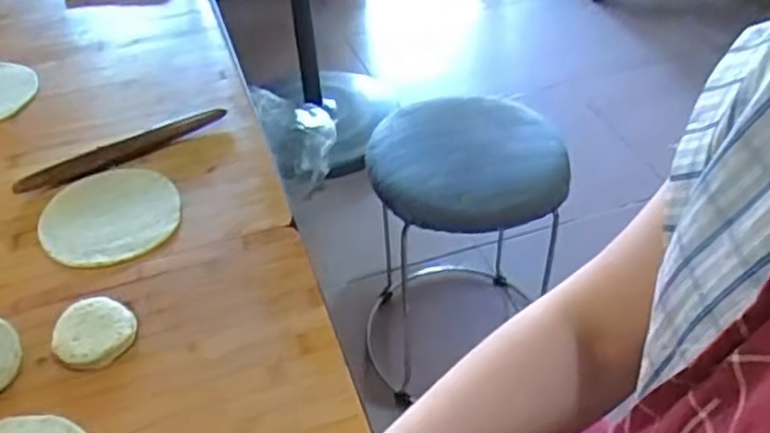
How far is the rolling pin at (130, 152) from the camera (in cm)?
75.6
